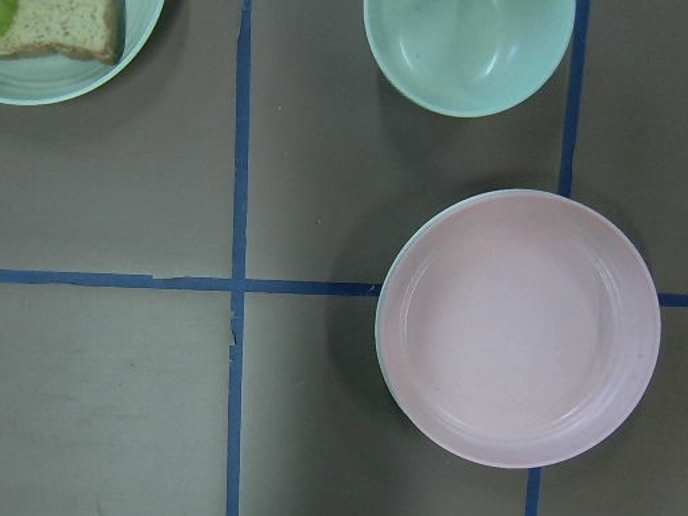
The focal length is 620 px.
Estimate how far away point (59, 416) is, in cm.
47.8
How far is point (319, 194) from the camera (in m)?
0.461
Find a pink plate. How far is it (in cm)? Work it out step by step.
Location: (519, 314)
Edge pixels: (419, 427), (617, 229)
Span in the image = √((617 - 419)² + (427 - 229)²) = 280 px
Real span ≈ 19.9 cm
Depth = focal length · real span / span in the image = 620 · 19.9 / 280 = 44.1 cm
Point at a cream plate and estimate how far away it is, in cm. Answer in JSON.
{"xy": [47, 79], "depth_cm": 43.2}
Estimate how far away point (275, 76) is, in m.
0.448
